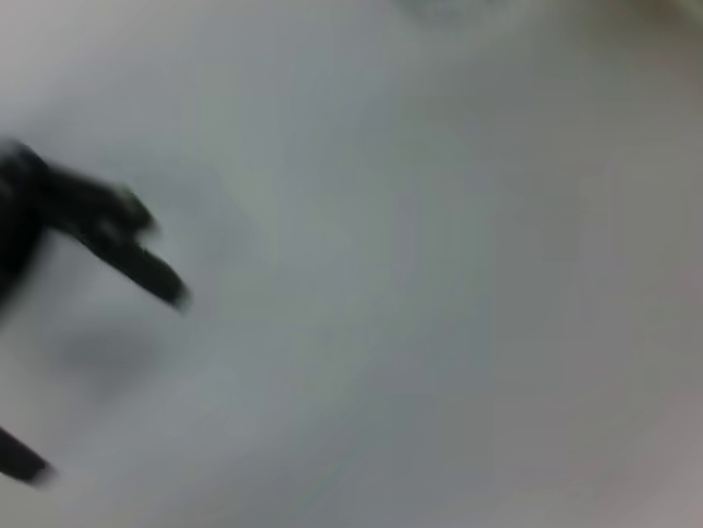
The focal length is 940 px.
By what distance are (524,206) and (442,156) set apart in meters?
0.044

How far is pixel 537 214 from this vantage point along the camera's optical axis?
1.207ft

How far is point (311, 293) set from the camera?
0.380 metres

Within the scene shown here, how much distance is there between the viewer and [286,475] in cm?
34.5

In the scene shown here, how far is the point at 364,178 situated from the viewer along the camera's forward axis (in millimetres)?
402

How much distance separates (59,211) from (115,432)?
0.102 metres

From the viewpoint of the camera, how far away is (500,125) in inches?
15.49

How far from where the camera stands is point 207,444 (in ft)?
1.185

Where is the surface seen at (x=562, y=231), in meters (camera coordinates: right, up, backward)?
(0.079, 0.012, -0.361)

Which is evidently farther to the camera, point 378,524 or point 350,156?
point 350,156

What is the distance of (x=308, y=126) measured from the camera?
425 millimetres

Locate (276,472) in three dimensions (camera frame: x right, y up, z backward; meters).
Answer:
(-0.028, -0.077, -0.348)

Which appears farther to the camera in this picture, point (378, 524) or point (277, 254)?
point (277, 254)

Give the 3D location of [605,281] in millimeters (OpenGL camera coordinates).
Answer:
(91, -6, -346)

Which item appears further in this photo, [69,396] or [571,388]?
[69,396]

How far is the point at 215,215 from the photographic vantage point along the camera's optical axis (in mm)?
416

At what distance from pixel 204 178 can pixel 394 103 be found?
93 mm

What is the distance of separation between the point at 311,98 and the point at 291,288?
0.099 meters

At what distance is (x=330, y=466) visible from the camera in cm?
34.2

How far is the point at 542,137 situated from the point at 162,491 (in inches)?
8.04

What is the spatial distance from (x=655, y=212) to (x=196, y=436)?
0.192 m
